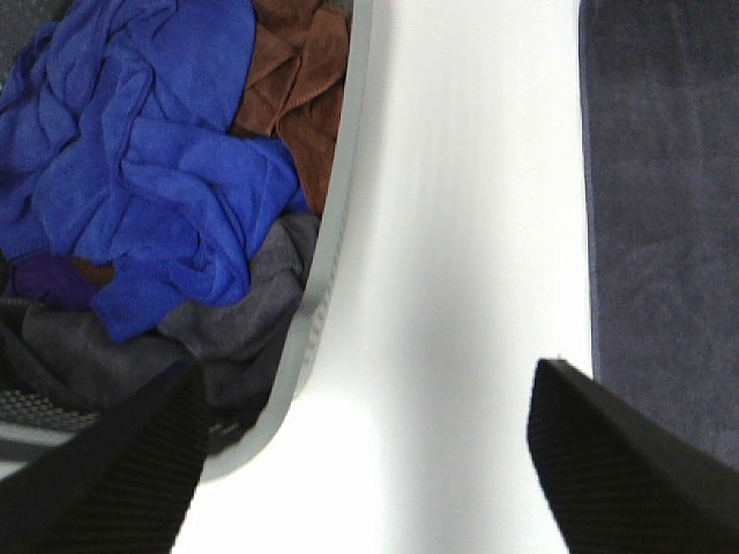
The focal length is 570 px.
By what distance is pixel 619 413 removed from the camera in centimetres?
9.4

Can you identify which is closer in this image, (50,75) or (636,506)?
(636,506)

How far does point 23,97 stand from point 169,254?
0.158 m

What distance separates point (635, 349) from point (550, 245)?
0.102 meters

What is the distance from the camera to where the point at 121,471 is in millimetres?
82

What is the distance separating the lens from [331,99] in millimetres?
434

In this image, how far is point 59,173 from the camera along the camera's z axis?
1.340 ft

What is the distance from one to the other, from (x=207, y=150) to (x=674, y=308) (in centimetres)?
37.5

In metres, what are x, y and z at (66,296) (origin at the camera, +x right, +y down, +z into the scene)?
(-0.223, 0.033, 0.425)

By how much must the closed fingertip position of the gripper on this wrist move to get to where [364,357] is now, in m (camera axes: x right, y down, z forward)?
(-0.002, 0.051, 0.324)

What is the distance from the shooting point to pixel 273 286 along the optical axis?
40.1 cm

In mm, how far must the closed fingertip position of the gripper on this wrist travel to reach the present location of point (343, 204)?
197

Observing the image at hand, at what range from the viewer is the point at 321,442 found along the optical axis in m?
0.431

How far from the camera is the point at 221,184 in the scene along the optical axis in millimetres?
404

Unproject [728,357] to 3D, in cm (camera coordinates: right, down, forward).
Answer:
(27.7, 8.1, 44.2)

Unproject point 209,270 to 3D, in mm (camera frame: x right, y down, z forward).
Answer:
(-110, 13, 397)

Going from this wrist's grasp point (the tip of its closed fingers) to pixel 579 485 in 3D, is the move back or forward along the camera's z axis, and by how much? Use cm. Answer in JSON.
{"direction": "back", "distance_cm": 2.2}

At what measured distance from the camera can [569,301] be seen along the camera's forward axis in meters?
0.452

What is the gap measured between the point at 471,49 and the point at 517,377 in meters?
0.281

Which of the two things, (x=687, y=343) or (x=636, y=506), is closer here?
(x=636, y=506)

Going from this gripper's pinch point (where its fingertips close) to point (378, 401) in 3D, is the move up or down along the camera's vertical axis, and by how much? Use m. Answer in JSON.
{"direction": "down", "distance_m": 0.083}

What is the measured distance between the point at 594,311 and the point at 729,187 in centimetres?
15.5

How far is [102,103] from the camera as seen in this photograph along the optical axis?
408mm
